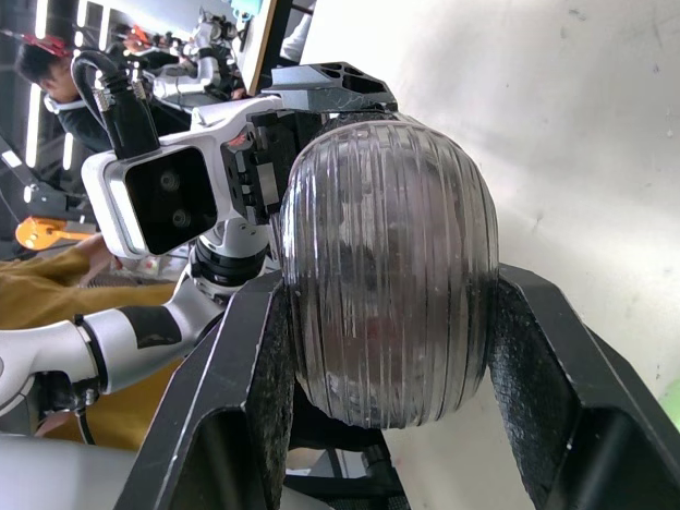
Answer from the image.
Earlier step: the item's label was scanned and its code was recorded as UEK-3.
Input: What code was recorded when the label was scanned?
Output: The code recorded from the label was UEK-3.
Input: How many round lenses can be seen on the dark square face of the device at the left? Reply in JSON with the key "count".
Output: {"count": 2}
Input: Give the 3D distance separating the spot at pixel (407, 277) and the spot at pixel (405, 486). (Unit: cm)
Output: 23.2
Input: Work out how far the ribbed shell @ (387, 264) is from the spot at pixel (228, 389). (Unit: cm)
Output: 3.4
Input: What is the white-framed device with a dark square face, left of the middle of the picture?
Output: a camera on a robot arm
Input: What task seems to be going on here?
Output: A robot gripper is holding a clear ribbed plastic object above a pale table, with another robot arm right beside it.
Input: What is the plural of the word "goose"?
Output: The plural of "goose" is "geese".
